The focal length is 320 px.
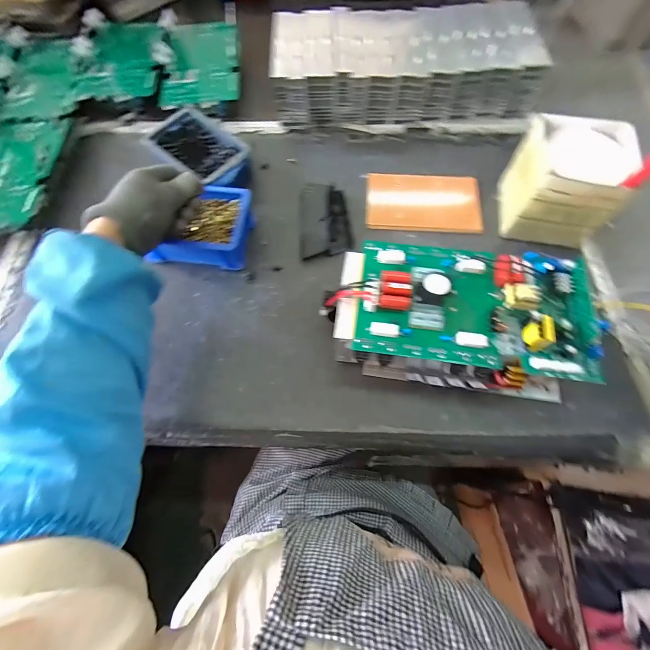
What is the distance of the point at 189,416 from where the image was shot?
37.1 centimetres

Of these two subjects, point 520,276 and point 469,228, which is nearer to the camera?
point 520,276

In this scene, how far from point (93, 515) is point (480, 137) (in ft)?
2.292

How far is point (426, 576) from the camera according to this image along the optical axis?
251 mm

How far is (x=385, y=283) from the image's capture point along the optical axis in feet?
1.012

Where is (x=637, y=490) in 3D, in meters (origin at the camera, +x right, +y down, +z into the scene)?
(0.496, 0.263, 0.509)

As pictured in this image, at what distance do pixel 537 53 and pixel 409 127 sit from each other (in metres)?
0.222

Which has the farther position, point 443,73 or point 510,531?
point 510,531

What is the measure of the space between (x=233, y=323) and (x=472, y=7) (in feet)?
2.268

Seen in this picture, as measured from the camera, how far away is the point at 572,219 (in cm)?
42.0

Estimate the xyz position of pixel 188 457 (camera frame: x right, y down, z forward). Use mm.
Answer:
(-454, 441, 1064)

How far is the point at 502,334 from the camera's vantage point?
0.302m

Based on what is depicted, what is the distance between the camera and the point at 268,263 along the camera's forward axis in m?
0.451

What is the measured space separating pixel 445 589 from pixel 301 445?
0.182m

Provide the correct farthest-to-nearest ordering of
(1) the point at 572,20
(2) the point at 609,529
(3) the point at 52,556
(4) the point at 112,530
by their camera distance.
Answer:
(1) the point at 572,20, (2) the point at 609,529, (4) the point at 112,530, (3) the point at 52,556

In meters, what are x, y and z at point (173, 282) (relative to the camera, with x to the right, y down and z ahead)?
(-0.207, -0.058, 0.438)

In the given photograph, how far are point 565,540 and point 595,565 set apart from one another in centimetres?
5.6

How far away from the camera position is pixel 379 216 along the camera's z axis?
47.7cm

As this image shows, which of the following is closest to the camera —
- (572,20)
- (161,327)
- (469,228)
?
(161,327)

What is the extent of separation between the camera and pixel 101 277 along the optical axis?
280 millimetres

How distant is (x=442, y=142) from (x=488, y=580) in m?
1.051

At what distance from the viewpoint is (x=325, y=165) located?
52.0 cm
